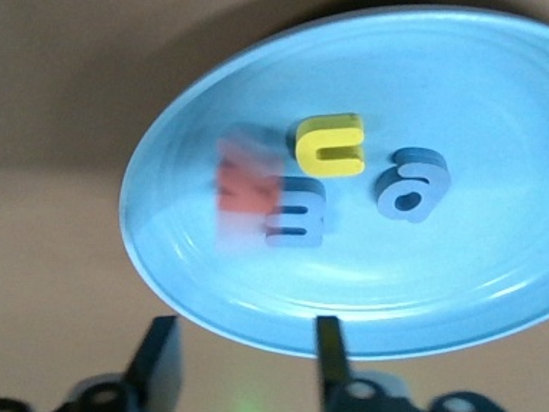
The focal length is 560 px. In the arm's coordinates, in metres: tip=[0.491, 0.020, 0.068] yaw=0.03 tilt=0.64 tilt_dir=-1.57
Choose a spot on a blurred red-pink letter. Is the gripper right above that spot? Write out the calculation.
Blurred red-pink letter: at (247, 197)
Going straight down, the gripper lands at: (254, 199)
Gap right in the picture ≈ -0.003 m
Gap up in the picture ≈ 0.000 m
Picture right, in the arm's axes = (cos(yaw), sin(yaw)) = (cos(0.03), sin(0.03)) = (1.000, 0.030)
Picture up, in the arm's axes = (-sin(yaw), cos(yaw)) = (-0.030, 1.000)
Move = gap right × picture right + gap up × picture up = -0.003 × (1.000, 0.030) + 0.000 × (-0.030, 1.000) = (-0.003, 0.000) m
Target = tip + move = (0.491, 0.020) + (-0.003, 0.000) = (0.488, 0.020) m
Distance to move = √((-0.003)² + 0.000²) = 0.003 m
Lined up (within 0.02 m)? 0.003 < 0.02, so yes
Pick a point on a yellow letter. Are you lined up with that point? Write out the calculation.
Yellow letter: at (331, 145)
Going straight down, the gripper lands at: (254, 199)
Gap right in the picture ≈ 0.027 m
Gap up in the picture ≈ 0.023 m
Picture right, in the arm's axes = (cos(yaw), sin(yaw)) = (cos(0.03), sin(0.03)) = (1.000, 0.030)
Picture up, in the arm's axes = (-sin(yaw), cos(yaw)) = (-0.030, 1.000)
Move = gap right × picture right + gap up × picture up = 0.027 × (1.000, 0.030) + 0.023 × (-0.030, 1.000) = (0.026, 0.024) m
Target = tip + move = (0.491, 0.020) + (0.026, 0.024) = (0.517, 0.044) m
Distance to move = √(0.026² + 0.024²) = 0.035 m
Lined up (within 0.02 m)? 0.035 ≥ 0.02, so no
